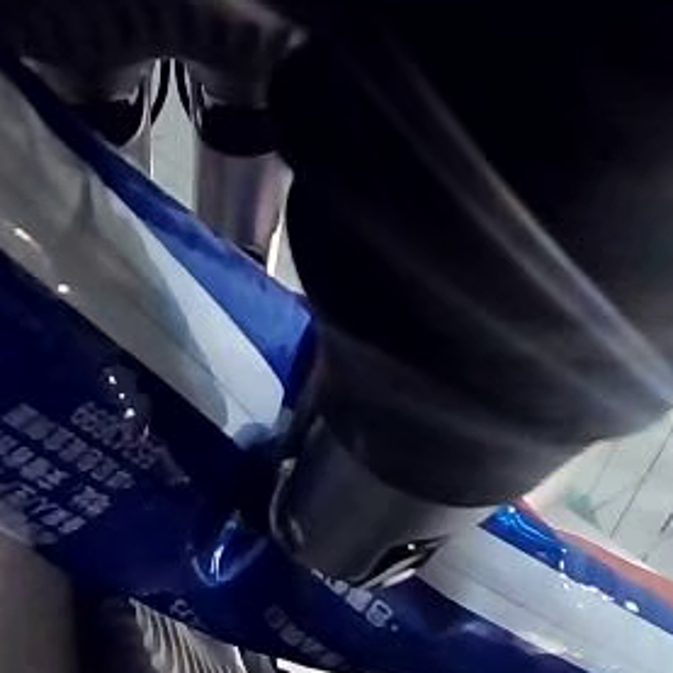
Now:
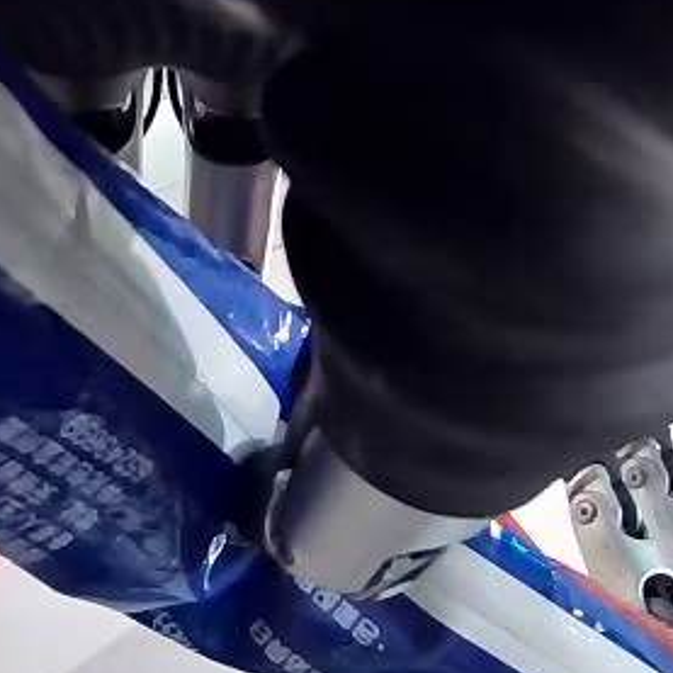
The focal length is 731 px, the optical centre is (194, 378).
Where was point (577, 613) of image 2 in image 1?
moved
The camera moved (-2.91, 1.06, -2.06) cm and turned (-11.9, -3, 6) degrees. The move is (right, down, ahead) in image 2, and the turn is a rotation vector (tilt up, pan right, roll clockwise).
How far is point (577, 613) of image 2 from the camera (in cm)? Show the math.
Same point in image 1: it moved, so can't triangulate
Estimated depth ≈ 12.0 cm
